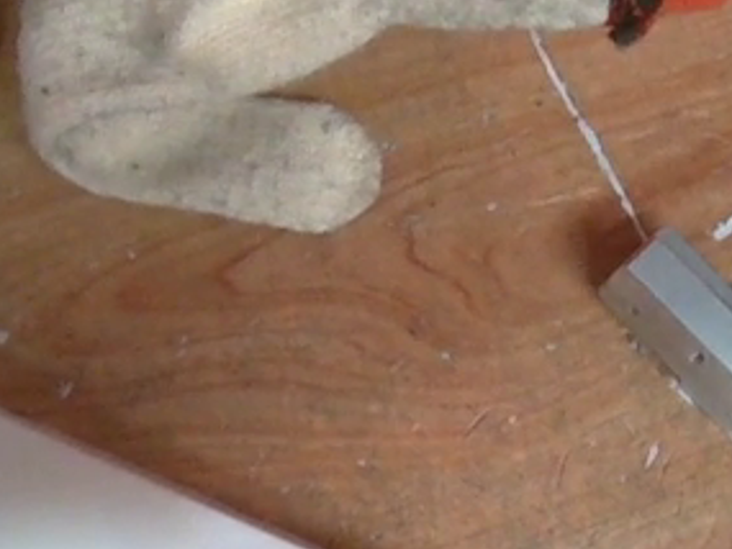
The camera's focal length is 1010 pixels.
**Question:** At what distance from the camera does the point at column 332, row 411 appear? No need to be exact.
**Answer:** About 21 cm from the camera.

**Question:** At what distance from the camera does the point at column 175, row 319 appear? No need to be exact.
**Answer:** About 21 cm from the camera.

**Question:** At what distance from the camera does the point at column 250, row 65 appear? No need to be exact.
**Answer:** About 18 cm from the camera.

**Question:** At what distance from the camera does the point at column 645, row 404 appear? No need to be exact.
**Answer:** About 21 cm from the camera.

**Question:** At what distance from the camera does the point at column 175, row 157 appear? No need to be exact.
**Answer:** About 22 cm from the camera.

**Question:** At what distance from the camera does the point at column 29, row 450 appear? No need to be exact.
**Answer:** About 19 cm from the camera.

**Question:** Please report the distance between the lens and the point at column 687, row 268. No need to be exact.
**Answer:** About 20 cm.

